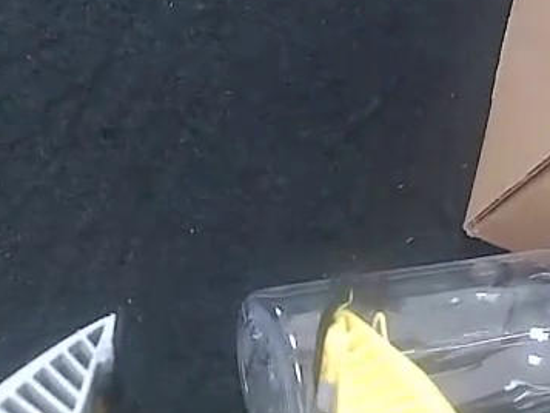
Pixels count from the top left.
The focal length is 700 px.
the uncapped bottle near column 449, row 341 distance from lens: 16.1 cm.
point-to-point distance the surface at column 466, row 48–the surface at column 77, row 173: 14.5 cm.
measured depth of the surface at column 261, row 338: 15.8 cm.
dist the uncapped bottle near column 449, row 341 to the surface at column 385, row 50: 12.2 cm.
